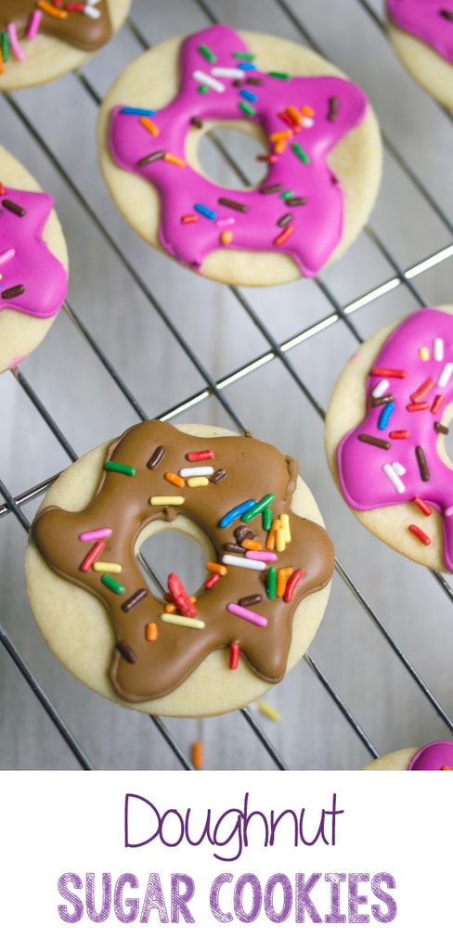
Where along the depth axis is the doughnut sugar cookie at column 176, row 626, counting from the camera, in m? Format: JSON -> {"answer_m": 0.341}
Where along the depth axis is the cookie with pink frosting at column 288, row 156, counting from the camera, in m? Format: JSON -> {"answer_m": 0.388}
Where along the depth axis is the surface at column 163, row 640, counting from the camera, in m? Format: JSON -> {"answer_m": 0.340}
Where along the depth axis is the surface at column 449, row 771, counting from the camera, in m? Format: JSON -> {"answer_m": 0.346}
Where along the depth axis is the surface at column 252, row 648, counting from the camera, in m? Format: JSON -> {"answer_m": 0.343}
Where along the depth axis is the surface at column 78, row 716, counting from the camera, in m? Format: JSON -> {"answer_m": 0.417}
